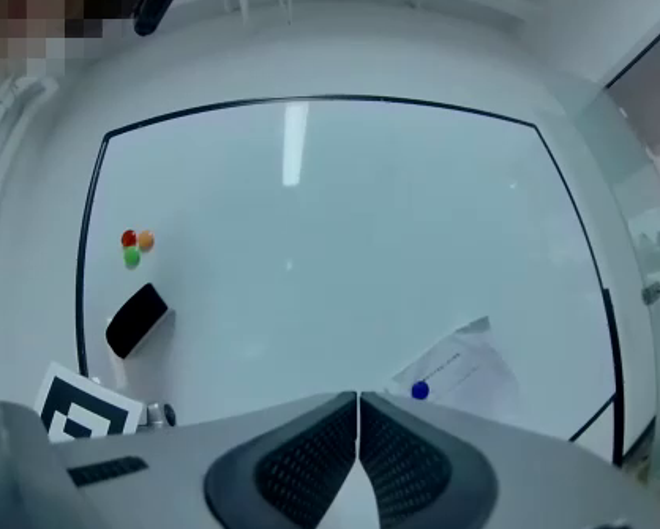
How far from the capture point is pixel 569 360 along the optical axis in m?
0.352

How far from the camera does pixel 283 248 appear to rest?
36.5 cm

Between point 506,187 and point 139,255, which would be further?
point 506,187

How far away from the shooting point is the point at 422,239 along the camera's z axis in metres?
0.394

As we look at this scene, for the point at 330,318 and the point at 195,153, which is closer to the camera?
the point at 330,318

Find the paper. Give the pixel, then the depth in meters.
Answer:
(460,368), 0.334 meters

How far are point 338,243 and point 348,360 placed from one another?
17.9 cm

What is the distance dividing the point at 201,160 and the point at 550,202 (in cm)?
81.3

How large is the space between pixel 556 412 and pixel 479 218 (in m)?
0.455

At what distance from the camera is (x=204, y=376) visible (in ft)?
0.991

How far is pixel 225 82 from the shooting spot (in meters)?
0.463

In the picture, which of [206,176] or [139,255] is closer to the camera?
[139,255]

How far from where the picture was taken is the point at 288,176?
1.320 ft

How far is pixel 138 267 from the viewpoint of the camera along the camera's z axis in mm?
335

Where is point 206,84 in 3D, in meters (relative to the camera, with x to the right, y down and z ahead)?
(-0.292, -0.416, 0.457)

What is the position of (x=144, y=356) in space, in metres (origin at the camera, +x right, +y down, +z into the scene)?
(-0.282, 0.132, 0.299)

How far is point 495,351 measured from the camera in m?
0.346

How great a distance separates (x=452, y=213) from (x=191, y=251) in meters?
0.459
